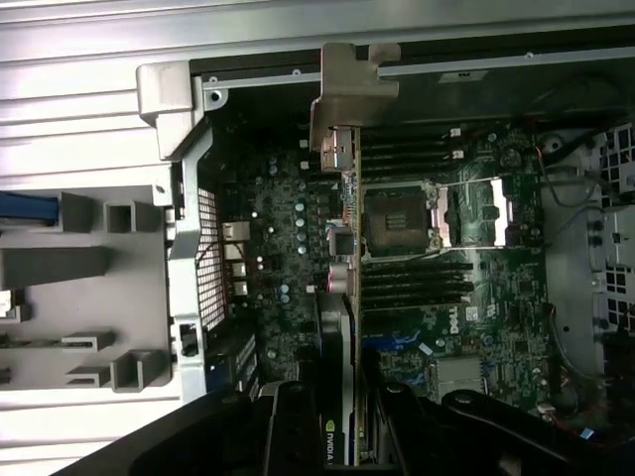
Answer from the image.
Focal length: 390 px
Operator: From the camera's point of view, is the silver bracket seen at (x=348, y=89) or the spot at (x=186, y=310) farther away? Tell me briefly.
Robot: That's the spot at (x=186, y=310).
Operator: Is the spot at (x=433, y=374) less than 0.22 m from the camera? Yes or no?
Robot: No
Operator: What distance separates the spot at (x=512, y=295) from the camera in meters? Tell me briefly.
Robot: Depth: 0.38 m.
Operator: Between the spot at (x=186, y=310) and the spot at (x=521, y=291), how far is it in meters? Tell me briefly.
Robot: Approximately 0.31 m.
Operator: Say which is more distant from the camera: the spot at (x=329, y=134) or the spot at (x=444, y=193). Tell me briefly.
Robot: That's the spot at (x=444, y=193).
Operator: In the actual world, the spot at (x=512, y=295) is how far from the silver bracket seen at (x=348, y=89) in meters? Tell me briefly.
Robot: Close to 0.33 m.
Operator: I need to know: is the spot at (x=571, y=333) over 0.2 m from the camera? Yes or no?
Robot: Yes
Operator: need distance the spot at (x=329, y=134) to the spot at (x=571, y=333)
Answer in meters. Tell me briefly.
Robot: Just about 0.37 m.
